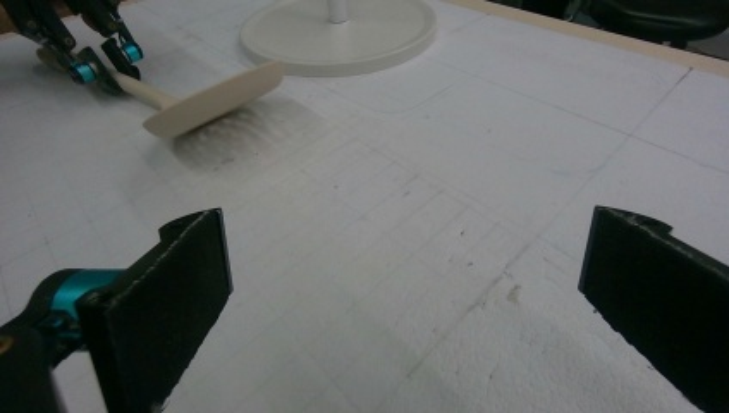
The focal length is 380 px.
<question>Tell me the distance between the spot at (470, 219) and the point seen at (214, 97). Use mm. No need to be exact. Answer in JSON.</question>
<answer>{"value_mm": 185}</answer>
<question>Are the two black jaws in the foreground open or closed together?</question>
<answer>They are open, with a wide gap between them.</answer>
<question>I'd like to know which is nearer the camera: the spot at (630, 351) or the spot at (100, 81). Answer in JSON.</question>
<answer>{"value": "spot at (630, 351)"}</answer>
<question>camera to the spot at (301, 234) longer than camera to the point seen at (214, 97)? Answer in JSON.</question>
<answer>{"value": false}</answer>
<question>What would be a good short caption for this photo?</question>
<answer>Robot grippers and a beige utensil over a white table</answer>
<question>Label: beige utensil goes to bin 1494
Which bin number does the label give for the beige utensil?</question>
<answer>The label says bin 1494.</answer>
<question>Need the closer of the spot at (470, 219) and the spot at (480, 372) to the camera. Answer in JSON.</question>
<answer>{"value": "spot at (480, 372)"}</answer>
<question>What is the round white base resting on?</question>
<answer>The white tabletop</answer>
